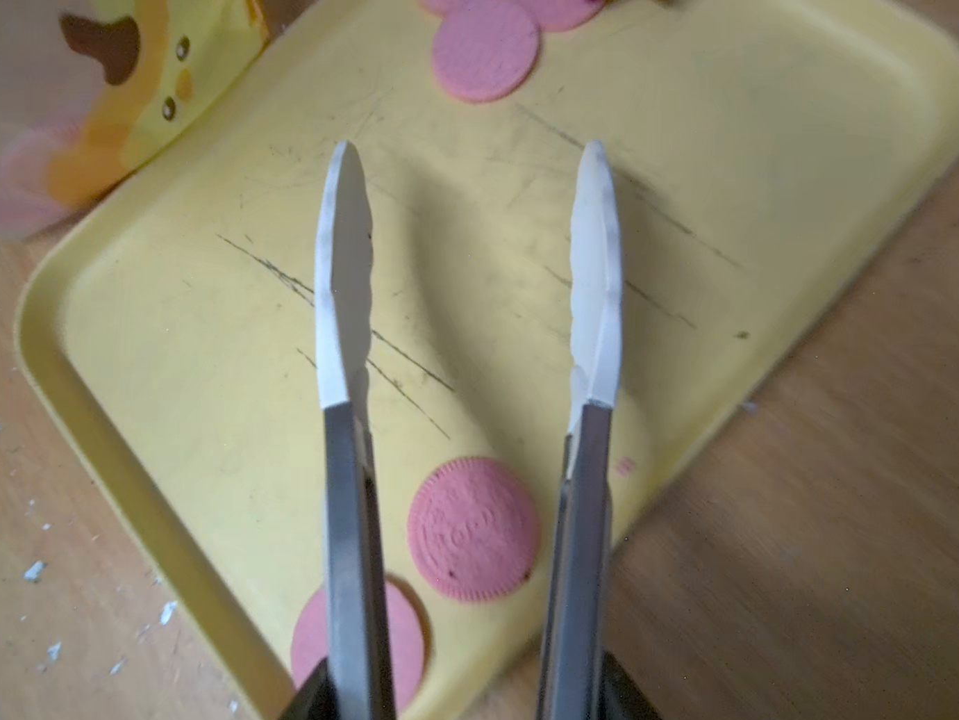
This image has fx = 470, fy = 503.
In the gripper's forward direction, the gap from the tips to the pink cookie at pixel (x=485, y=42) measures 169 millimeters.
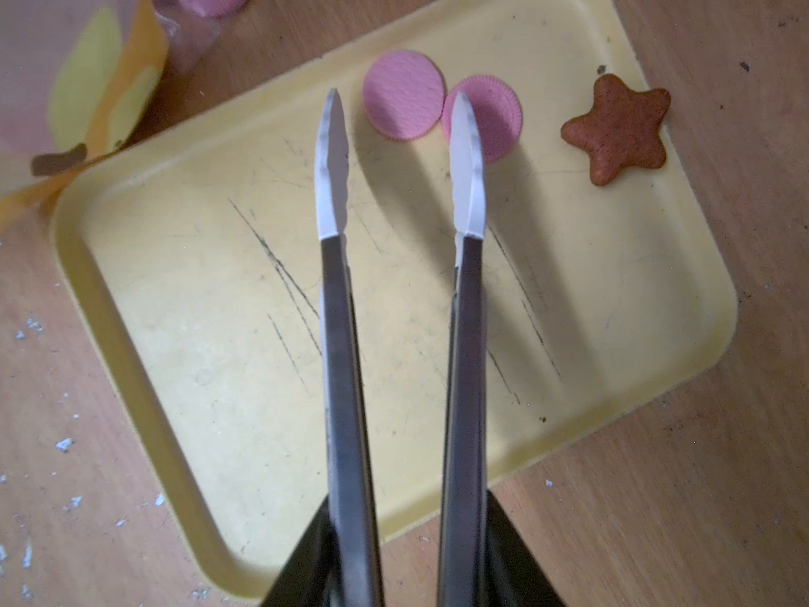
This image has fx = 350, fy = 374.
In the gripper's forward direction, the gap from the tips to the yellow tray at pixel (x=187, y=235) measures 117 millimeters.
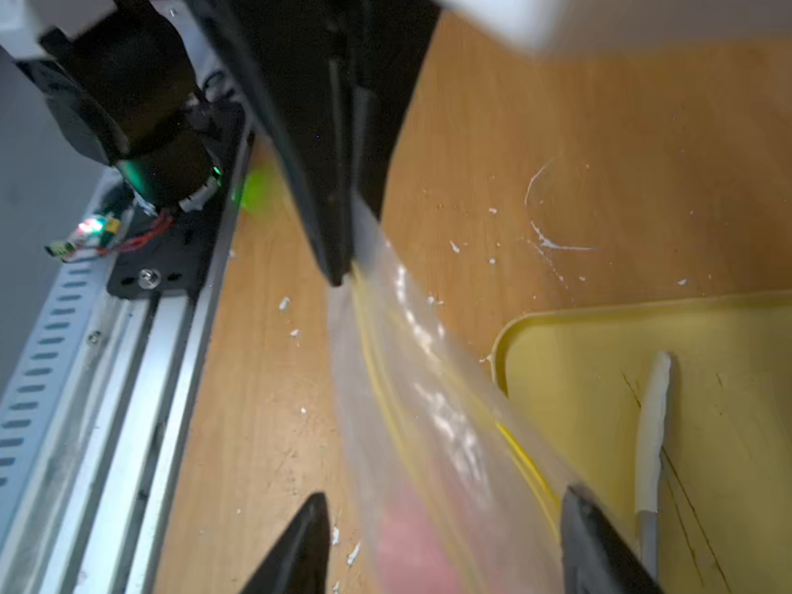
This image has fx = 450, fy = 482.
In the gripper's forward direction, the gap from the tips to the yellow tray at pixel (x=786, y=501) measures 105 millimeters.
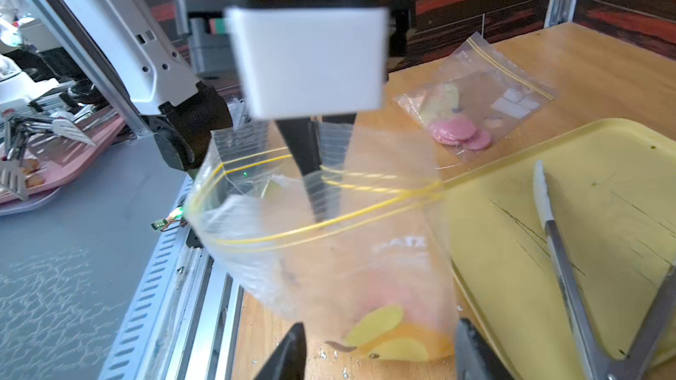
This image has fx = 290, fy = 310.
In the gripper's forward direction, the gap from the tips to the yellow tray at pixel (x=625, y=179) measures 226 millimeters.
